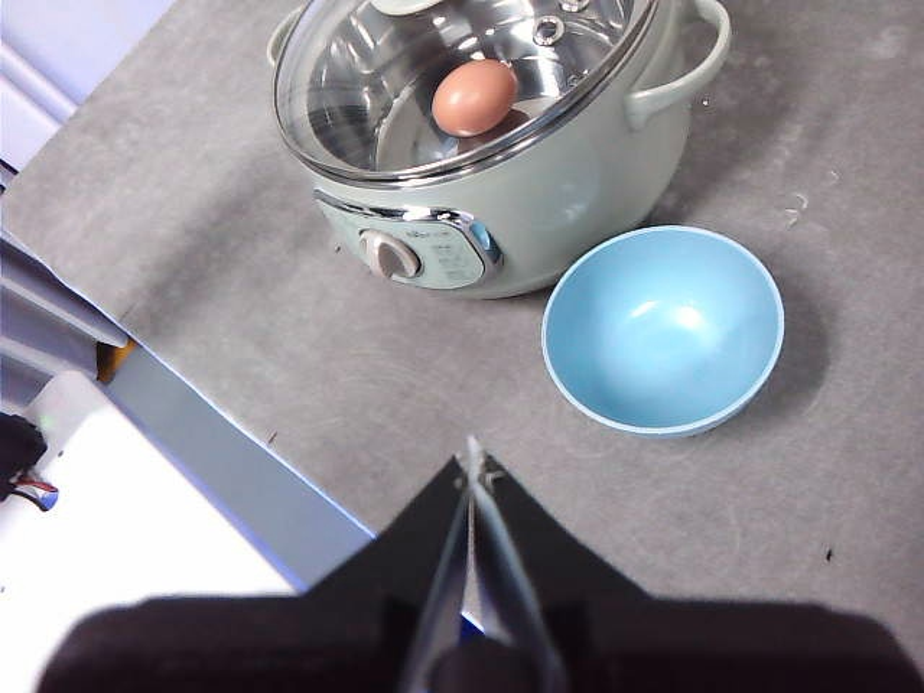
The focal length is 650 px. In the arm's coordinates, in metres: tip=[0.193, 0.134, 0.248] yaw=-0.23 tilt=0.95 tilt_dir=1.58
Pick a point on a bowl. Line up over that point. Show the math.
Bowl: at (664, 331)
Spot straight below the gripper: (615, 630)
Offset right in the image ~ 0.048 m
Offset up in the image ~ 0.155 m
Image right, in the arm's axes = (cos(yaw), sin(yaw)) = (cos(-0.23), sin(-0.23)) = (0.974, -0.228)
Image up, in the arm's axes = (-sin(yaw), cos(yaw)) = (0.228, 0.974)
Move = offset right * image right + offset up * image up = 0.048 * (0.974, -0.228) + 0.155 * (0.228, 0.974) = (0.082, 0.140) m
Target = tip + move = (0.193, 0.134) + (0.082, 0.140) = (0.275, 0.274) m
Length of the move = sqrt(0.082**2 + 0.140**2) = 0.162 m
Lined up to begin with (within 0.02 m)? 0.162 >= 0.02, so no
